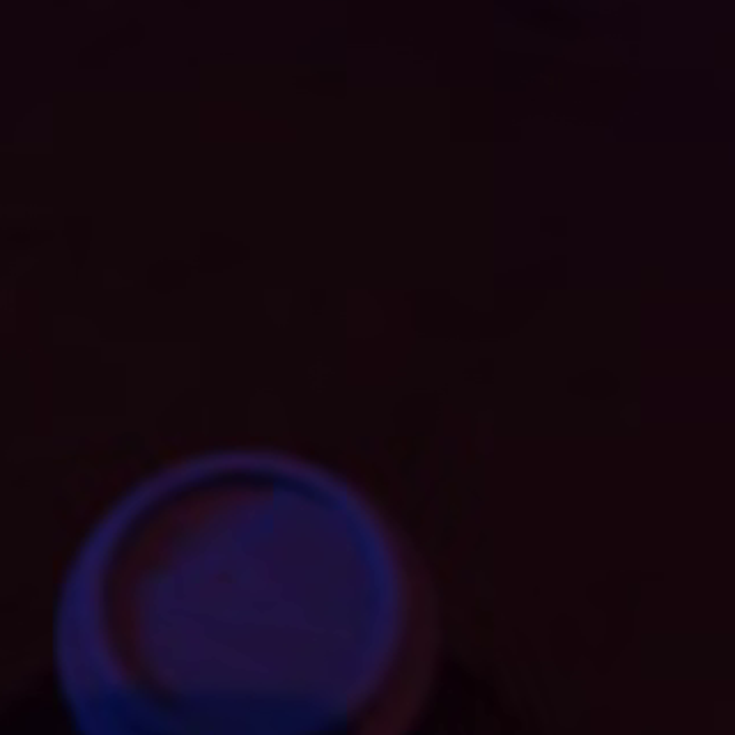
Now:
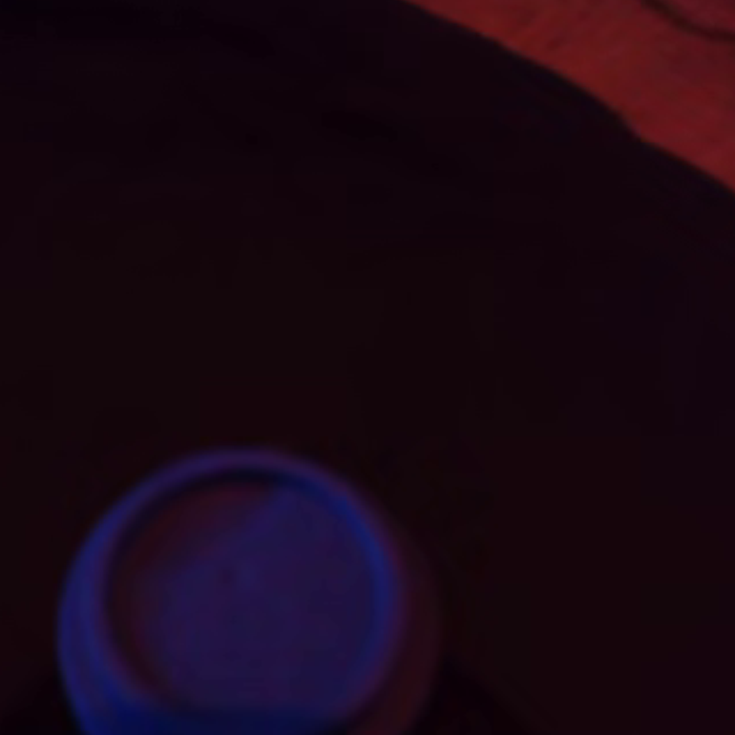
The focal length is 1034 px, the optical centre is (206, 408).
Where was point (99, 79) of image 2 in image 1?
out of view
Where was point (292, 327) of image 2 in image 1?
[386, 181]
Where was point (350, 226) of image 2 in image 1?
[450, 77]
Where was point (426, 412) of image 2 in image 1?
[549, 280]
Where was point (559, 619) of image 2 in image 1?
[725, 520]
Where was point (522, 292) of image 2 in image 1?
[654, 158]
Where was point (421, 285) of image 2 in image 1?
[536, 144]
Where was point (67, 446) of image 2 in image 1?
[119, 296]
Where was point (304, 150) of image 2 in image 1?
out of view
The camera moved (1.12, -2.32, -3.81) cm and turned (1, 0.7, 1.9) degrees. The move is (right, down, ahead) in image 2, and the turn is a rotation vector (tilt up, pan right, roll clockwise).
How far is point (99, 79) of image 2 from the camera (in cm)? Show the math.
Same point in image 1: out of view, so can't triangulate
Estimated depth ~ 29.2 cm
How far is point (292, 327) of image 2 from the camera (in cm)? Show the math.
Same point in image 1: (386, 181)
Lens distortion: small
Corrected for the turn = (386, 181) rotated by (-1, -0.7, -1.9) degrees = (365, 195)
Parallax in y = 195 - 327 = -132 px
Pixels from centre = 195 - 408 = -213 px
Depth = (focal length * move down - pixels from centre * move ahead) / parallax = (1034 * (-2.32) - (-213) * (-3.81)) / (-132) = (-2398.88 - 811.53) / (-132) = -3210.41 / (-132) = 24.3 cm
